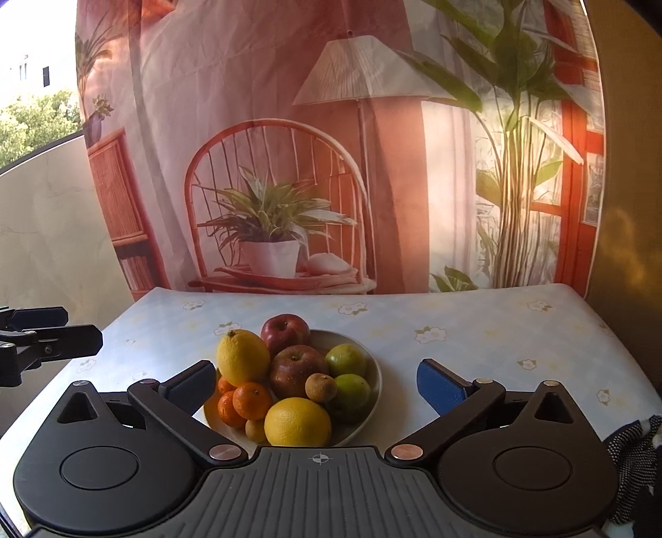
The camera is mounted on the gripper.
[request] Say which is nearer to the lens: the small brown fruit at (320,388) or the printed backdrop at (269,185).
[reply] small brown fruit
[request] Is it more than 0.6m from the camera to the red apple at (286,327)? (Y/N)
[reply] N
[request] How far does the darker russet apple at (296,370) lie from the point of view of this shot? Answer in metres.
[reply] 0.284
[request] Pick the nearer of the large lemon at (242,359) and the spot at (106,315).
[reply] large lemon at (242,359)
